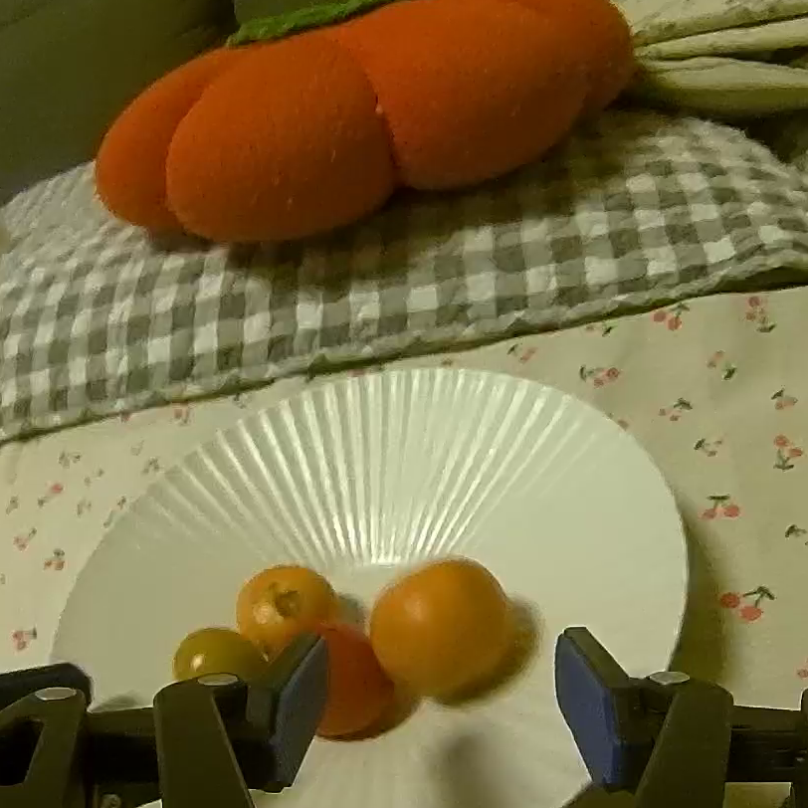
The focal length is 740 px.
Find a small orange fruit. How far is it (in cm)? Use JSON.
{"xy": [440, 626], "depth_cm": 20.8}
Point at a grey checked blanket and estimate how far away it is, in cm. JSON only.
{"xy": [650, 209], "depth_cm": 36.9}
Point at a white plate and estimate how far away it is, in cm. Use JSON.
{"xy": [379, 474], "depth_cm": 29.1}
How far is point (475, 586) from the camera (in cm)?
21.5
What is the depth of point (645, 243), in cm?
35.5
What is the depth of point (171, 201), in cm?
37.0
